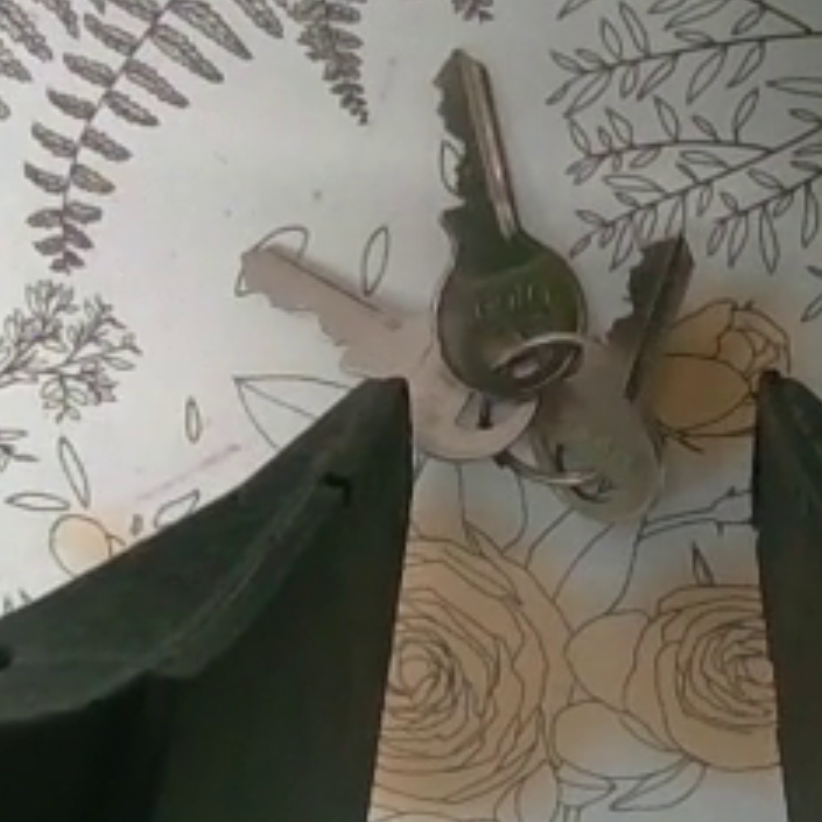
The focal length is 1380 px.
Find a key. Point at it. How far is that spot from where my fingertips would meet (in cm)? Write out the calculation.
Where the fingertips would meet: pixel (579, 412), depth: about 14.9 cm
Key: pixel (463, 428), depth: about 17.0 cm
Ahead = object depth - fingertip depth = 17.0 - 14.9 = 2.1 cm
Right of the fingertips: about -1.5 cm
Down from the fingertips: about 0.5 cm
Distance = sqrt(ahead^2 + right^2 + down^2) = sqrt(2.1^2 + (-1.5)^2 + 0.5^2) = 2.6 cm
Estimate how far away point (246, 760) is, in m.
0.079
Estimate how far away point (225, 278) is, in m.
0.171
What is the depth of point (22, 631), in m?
0.081
